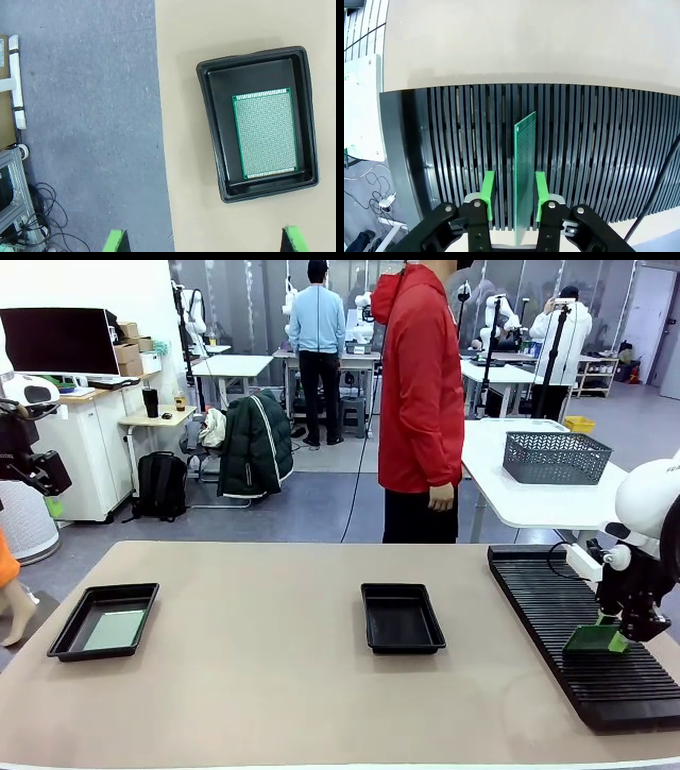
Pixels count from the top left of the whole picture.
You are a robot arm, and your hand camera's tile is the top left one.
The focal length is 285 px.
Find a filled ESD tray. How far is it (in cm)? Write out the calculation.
Pixel: (213, 103)
Endpoints: (211, 133), (312, 114)
Span in the image = √((312 − 211)² + (133 − 114)²) = 103 px
Real span ≈ 13.3 cm
Depth = focal length × real span ÷ span in the image = 285 × 13.3 ÷ 103 = 36.8 cm
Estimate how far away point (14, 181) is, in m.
1.22
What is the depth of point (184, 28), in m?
0.35
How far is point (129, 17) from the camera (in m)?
1.16
